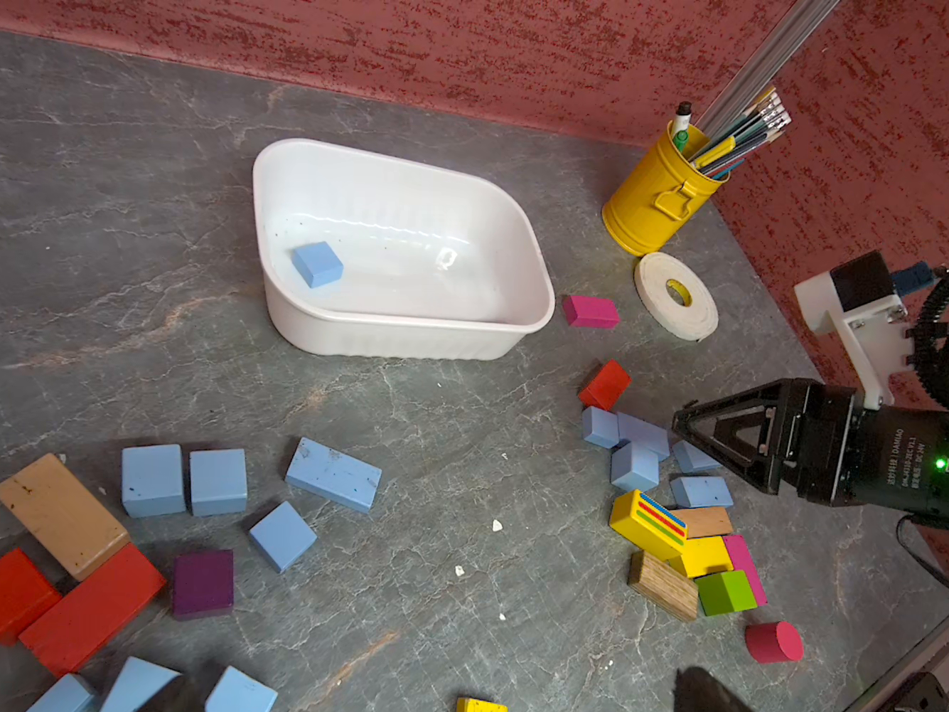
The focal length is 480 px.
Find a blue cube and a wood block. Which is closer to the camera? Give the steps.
Blue cube: pixel (214, 466), depth ≈ 28.6 cm
Wood block: pixel (43, 496), depth ≈ 24.7 cm
Comparison: 24.7 < 28.6
Answer: wood block
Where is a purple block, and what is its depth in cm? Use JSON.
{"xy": [205, 573], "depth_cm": 26.1}
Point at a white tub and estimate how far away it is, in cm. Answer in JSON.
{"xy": [446, 289], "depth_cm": 46.1}
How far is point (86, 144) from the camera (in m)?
0.380
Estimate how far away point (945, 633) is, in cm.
53.5
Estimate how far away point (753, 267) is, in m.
0.786
